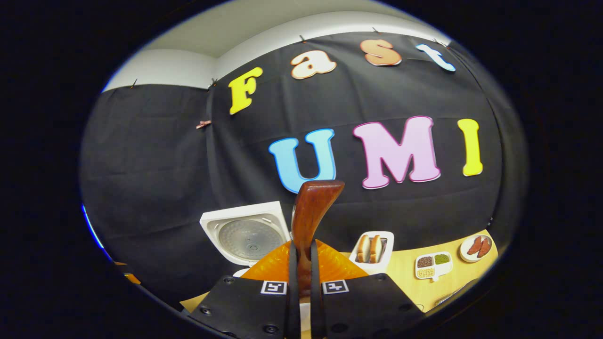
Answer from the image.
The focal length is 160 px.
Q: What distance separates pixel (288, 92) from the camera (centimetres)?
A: 68.6
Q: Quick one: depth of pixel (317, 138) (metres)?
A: 0.674
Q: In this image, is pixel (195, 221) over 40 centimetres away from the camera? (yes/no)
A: Yes.
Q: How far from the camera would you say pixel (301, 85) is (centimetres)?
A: 66.6
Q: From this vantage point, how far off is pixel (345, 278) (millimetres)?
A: 67
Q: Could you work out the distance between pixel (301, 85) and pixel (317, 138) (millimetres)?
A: 341
